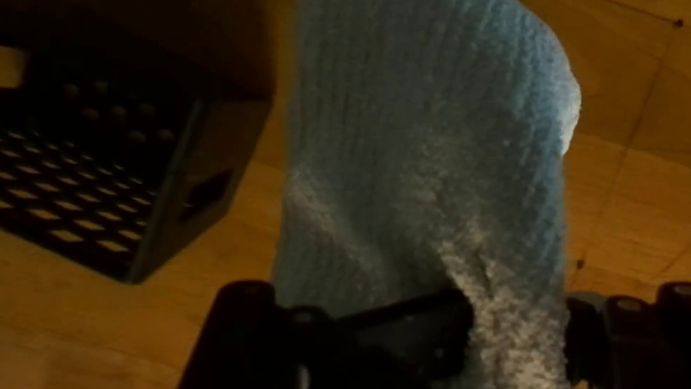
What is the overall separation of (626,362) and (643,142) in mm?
266

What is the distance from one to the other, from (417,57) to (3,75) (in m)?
0.293

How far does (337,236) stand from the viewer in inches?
6.32

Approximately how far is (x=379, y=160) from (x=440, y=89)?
0.087 feet

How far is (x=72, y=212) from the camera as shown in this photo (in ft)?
0.760

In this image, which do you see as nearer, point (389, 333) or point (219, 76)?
point (389, 333)

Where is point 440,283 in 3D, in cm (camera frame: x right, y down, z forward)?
(2.6, 2.5, 14.5)

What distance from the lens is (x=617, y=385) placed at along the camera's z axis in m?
0.086

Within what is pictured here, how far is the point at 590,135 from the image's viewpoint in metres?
0.316

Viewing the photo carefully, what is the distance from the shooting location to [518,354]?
111mm

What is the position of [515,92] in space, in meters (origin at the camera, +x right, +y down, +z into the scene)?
(0.045, -0.027, 0.139)

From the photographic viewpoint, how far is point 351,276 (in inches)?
6.26

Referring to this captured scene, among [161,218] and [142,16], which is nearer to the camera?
[161,218]

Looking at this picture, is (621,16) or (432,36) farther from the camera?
(621,16)

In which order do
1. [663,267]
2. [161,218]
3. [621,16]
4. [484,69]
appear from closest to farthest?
[484,69] → [161,218] → [621,16] → [663,267]

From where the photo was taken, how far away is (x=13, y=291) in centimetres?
35.6

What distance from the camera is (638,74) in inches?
12.12

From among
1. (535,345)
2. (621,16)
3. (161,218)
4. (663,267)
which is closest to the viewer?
(535,345)

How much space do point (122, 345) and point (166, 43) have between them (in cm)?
20.2

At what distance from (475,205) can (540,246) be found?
0.79 inches

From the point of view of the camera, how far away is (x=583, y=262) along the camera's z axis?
1.090 feet

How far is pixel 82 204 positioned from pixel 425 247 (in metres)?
0.173

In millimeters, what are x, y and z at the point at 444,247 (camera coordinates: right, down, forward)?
(27, 15, 143)
